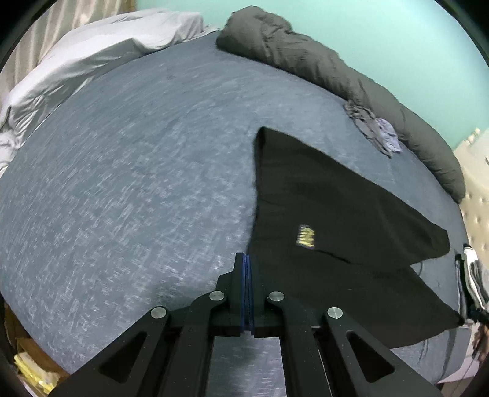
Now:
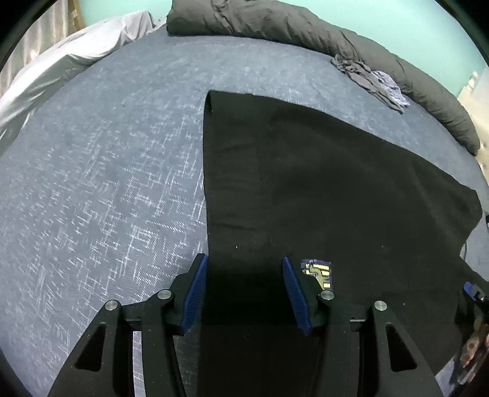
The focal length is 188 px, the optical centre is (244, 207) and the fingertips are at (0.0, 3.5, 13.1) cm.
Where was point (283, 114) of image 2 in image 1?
[301, 150]
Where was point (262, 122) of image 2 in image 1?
[291, 156]
